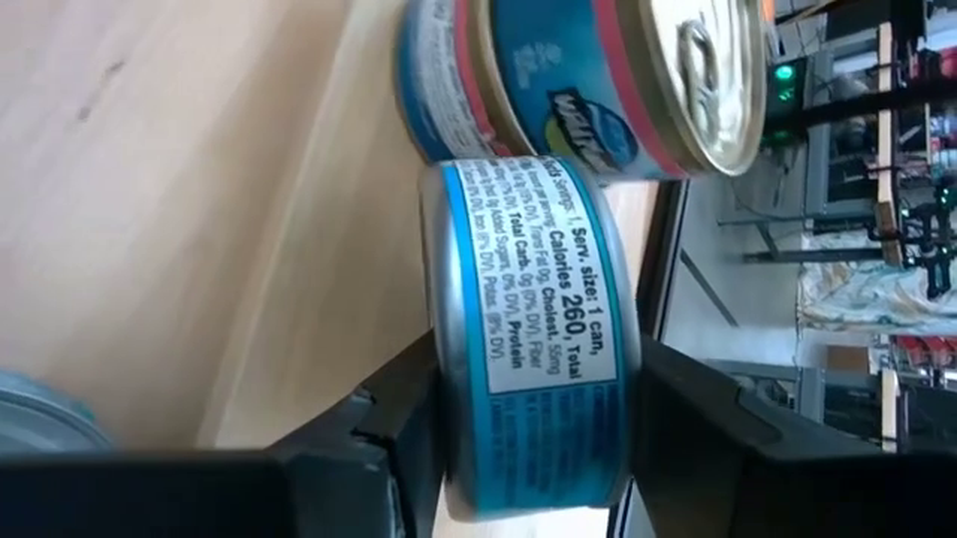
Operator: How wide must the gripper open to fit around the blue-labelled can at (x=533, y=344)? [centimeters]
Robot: 3.5 centimeters
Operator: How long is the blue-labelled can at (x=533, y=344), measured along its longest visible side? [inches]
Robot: 2.7 inches
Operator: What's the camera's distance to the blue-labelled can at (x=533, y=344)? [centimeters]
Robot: 8.3 centimeters
